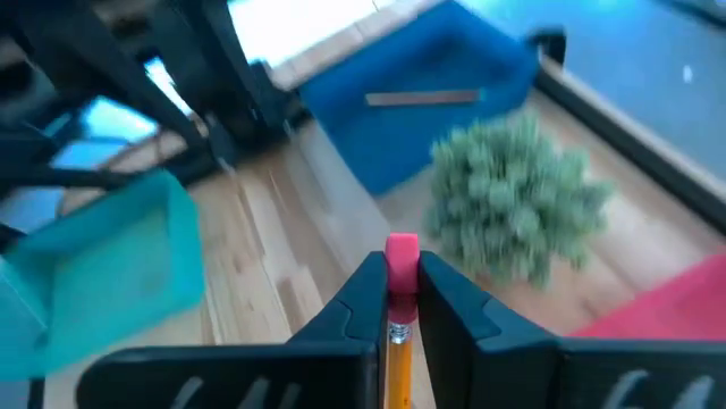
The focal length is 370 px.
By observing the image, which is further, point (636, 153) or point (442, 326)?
point (636, 153)

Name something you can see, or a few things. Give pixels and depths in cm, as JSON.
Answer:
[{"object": "pencil", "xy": [398, 341], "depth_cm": 10.2}]

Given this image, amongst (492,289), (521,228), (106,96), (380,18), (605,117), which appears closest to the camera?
(106,96)

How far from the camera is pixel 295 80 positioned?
24.91 inches

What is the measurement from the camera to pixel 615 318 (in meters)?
0.329

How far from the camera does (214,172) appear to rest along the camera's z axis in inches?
22.29

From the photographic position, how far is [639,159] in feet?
1.278

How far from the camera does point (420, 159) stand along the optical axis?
47.5 cm

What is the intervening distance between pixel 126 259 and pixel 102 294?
5.3 cm

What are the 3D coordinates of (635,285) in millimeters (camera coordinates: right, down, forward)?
(247, 74, 338)

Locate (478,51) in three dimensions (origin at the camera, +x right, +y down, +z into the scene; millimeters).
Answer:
(160, -226, 539)

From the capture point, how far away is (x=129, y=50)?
0.623 feet

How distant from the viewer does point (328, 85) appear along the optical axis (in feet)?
1.773

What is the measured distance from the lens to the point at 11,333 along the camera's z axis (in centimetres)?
44.9

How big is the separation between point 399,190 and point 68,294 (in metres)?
0.486

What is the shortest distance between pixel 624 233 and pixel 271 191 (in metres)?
0.423

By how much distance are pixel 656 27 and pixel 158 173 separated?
2.052 m

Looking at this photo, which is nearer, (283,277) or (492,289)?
(492,289)
